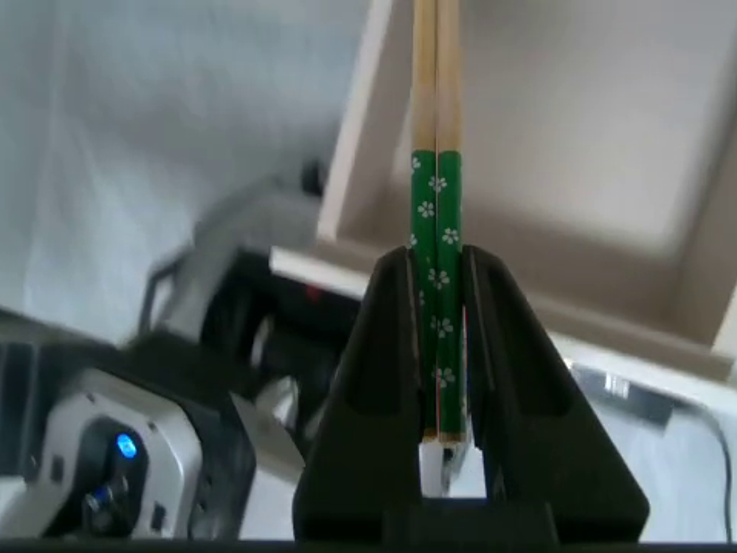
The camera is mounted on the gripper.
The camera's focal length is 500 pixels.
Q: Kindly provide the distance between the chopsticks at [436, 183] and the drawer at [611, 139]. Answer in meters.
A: 0.453 metres
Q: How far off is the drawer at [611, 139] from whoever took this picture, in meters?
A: 0.509 metres
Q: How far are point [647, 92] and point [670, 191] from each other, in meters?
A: 0.103 metres
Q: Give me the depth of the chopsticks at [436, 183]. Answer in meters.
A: 0.141 metres
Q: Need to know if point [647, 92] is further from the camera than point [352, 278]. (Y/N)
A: Y
